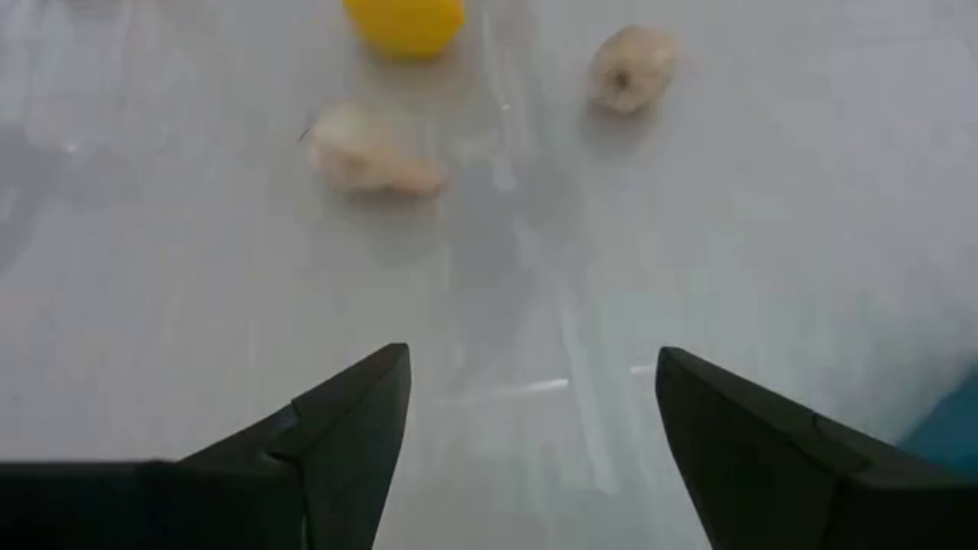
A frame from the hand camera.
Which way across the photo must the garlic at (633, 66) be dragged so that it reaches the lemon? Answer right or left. left
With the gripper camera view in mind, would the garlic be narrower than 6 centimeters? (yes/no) Yes
